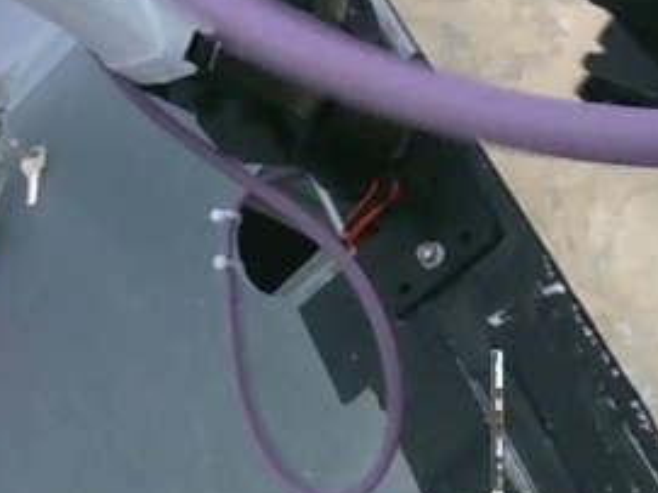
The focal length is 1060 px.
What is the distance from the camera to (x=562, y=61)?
1.703 ft

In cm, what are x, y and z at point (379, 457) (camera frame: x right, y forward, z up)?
(2.5, 50.0, -10.1)

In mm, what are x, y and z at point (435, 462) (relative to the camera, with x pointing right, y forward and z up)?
(50, 482, -100)

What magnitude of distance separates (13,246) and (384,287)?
0.320 metres

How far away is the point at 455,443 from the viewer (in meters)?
0.479

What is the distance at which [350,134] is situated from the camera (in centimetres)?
51.6

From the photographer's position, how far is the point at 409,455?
19.44 inches

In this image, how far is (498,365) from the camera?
471 mm

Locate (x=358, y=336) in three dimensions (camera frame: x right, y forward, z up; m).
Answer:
(0.017, 0.536, -0.046)

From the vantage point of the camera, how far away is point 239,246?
1.976 ft

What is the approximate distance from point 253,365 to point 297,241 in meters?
0.070

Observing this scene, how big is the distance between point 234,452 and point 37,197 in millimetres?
269

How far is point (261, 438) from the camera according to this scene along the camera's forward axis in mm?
553

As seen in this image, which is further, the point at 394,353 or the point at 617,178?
the point at 394,353

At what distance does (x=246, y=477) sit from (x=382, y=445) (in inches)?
3.51

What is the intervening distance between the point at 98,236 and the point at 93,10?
290 millimetres

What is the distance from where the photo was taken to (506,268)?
49.7 cm

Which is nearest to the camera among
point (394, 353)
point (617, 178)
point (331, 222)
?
point (617, 178)

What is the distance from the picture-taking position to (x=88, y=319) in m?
0.676

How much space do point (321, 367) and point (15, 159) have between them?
0.331 meters

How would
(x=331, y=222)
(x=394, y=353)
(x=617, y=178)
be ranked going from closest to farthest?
(x=617, y=178), (x=394, y=353), (x=331, y=222)
